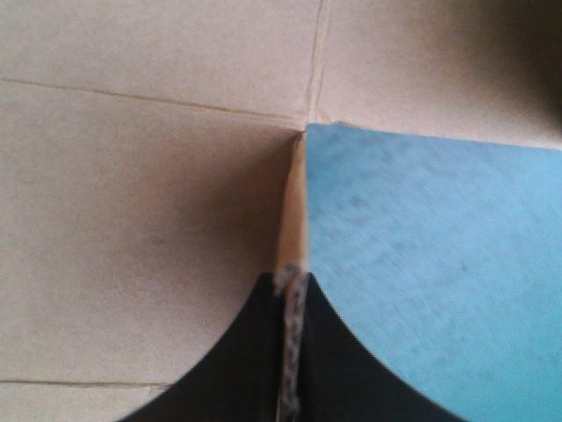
distance camera the point at (89, 332)
Report lengths in cm. Return JSON.
=> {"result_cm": 14.8}
Assess if the point at (214, 270) is at a larger distance from the camera than the point at (512, 362). Return JSON.
=> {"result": false}
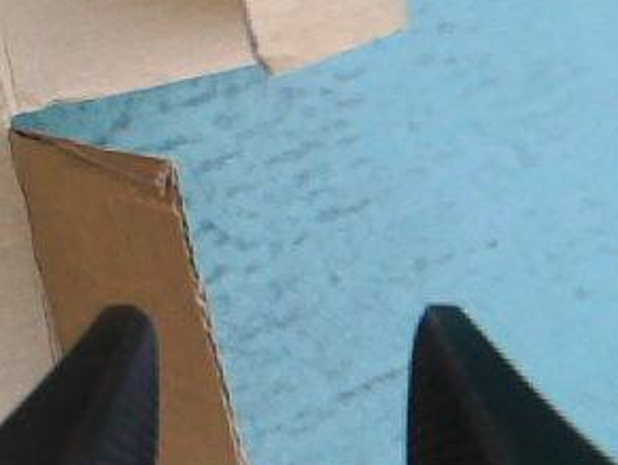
distance camera the point at (447, 270)
Report lengths in cm. Return JSON.
=> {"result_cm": 28.1}
Assess if the point at (62, 219) is at a larger distance from the camera than the point at (255, 345). Return JSON.
=> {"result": false}
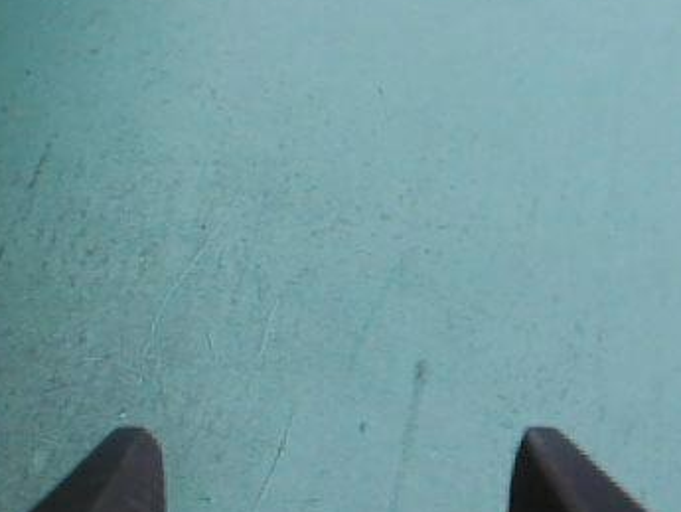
distance camera the point at (616, 291)
Report lengths in cm. Return JSON.
=> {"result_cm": 47.8}
Assess if the point at (581, 499) is at a larger distance from the camera than the point at (453, 366). Return JSON.
=> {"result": false}
